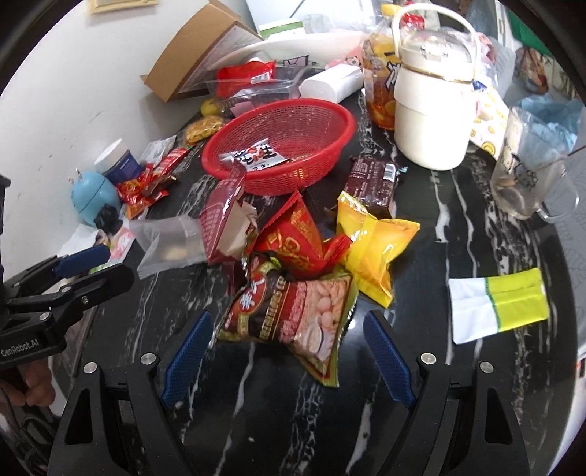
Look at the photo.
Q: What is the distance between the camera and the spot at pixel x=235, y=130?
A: About 277 mm.
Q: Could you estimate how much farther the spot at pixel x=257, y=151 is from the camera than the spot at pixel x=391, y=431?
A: About 139 mm.
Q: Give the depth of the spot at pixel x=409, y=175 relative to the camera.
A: About 223 mm.
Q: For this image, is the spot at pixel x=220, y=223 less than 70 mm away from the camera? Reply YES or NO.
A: NO.
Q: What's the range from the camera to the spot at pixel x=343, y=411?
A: About 124 mm.
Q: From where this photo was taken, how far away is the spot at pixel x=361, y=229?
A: About 158 mm.
